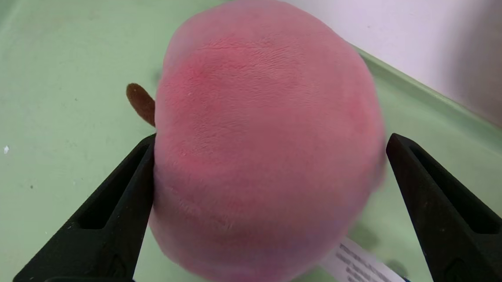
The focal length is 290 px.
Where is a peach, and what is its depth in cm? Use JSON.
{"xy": [266, 145], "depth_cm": 9.2}
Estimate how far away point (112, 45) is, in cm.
18.9
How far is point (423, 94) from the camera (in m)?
0.164
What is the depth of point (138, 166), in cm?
9.5
